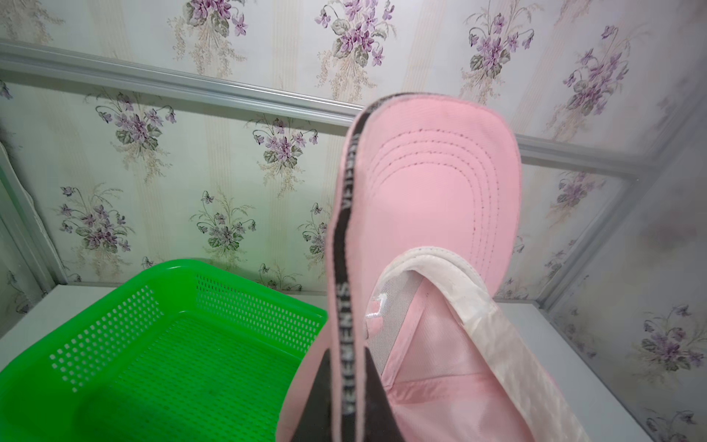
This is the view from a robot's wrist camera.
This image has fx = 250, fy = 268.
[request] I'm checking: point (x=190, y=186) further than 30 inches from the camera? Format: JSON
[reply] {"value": false}
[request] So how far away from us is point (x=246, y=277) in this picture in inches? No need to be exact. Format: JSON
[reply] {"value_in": 22}
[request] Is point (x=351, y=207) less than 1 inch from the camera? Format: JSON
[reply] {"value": false}
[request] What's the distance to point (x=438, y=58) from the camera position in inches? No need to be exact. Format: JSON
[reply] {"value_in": 16}
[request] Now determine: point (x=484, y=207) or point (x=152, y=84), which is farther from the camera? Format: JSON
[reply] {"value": "point (x=152, y=84)"}
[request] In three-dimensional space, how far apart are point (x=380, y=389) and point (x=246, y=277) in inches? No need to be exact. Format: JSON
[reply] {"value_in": 22}
